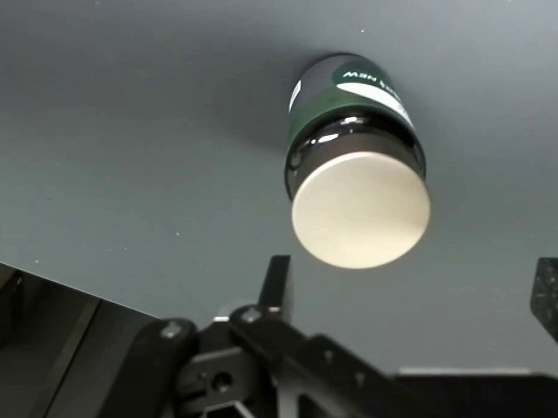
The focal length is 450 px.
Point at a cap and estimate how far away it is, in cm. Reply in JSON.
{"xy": [359, 213], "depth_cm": 17.5}
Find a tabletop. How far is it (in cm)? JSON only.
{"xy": [549, 122], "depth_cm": 28.6}
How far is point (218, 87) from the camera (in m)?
0.263
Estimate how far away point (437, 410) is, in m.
0.075
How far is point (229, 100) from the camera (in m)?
0.267
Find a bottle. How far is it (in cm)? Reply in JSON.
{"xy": [357, 165], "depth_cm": 16.5}
